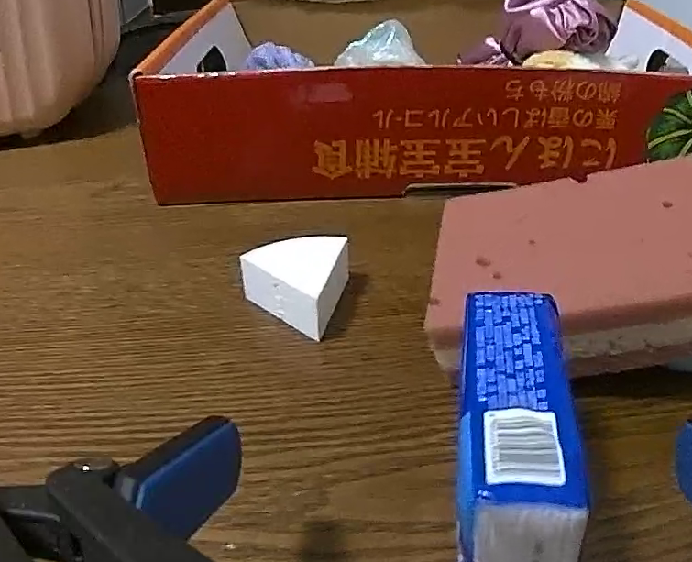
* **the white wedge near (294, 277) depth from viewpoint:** 0.25 meters
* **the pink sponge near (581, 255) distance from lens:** 0.21 meters
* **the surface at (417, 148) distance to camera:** 0.33 meters
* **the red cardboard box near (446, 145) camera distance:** 0.33 meters
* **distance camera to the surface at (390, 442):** 0.21 meters
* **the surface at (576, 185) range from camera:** 0.23 meters
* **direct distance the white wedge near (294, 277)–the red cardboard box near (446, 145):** 0.12 meters
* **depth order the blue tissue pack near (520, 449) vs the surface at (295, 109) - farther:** the surface at (295, 109)
